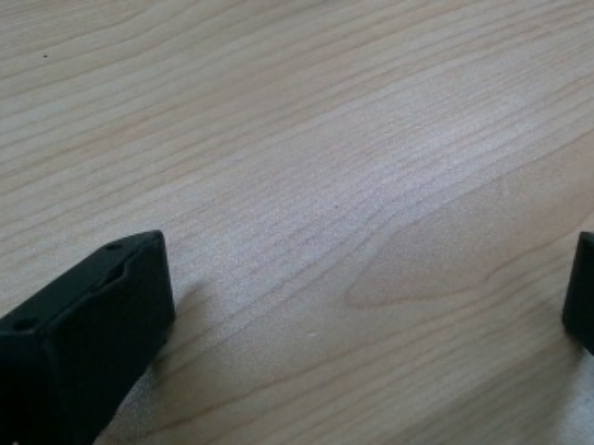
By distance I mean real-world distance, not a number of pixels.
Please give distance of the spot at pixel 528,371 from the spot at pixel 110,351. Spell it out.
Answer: nine centimetres
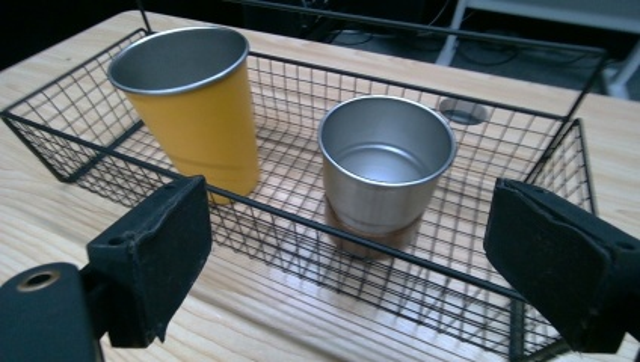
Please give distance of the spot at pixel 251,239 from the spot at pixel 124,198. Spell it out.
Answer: twelve centimetres
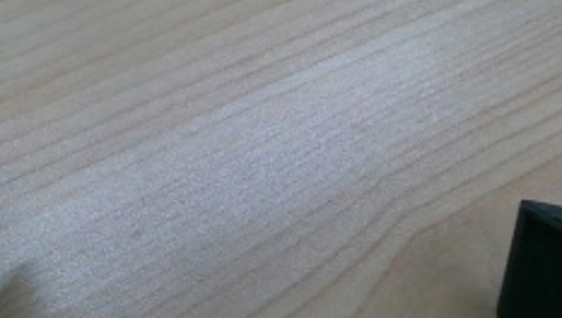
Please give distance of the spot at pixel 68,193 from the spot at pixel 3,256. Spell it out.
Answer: two centimetres
